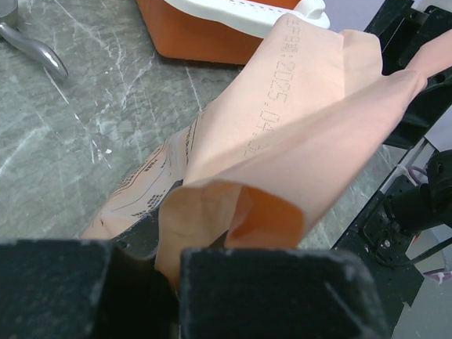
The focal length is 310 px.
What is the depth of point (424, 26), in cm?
25.2
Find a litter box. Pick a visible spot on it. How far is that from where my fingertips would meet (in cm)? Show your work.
Where the fingertips would meet: pixel (188, 189), depth ≈ 14.9 cm
Litter box: pixel (207, 12), depth ≈ 34.2 cm
Forward = object depth − fingertip depth = 34.2 − 14.9 = 19.3 cm
Right of the fingertips ≈ 1.4 cm
Down from the fingertips ≈ -17.6 cm
Total distance = √(forward² + right² + down²) = √(19.3² + 1.4² + (-17.6)²) = 26.2 cm
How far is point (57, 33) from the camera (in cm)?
40.7
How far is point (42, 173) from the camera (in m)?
0.306
